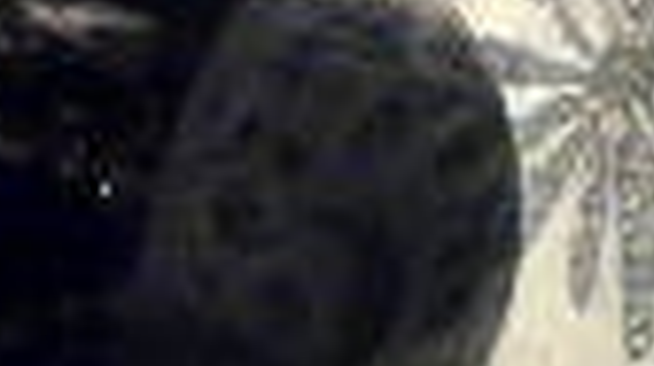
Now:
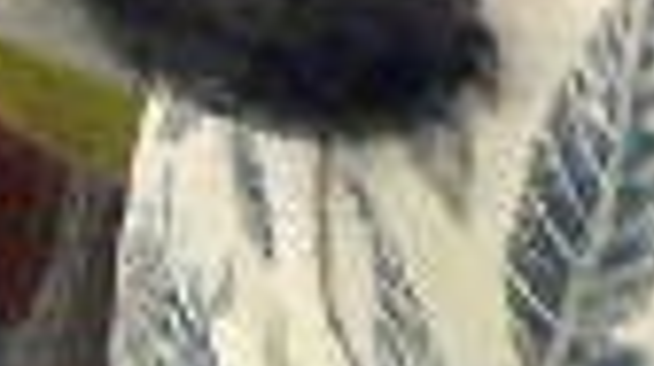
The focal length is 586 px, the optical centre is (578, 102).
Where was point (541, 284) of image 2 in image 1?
out of view
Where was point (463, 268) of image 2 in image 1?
out of view
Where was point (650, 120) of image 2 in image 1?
out of view
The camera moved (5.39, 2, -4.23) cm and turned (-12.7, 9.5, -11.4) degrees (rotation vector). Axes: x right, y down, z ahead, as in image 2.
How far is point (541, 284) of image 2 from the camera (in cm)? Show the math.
Match in image 1: out of view, so can't triangulate
Estimated depth ≈ 10.4 cm
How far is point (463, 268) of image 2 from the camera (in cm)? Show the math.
Match in image 1: out of view, so can't triangulate
Estimated depth ≈ 11.3 cm
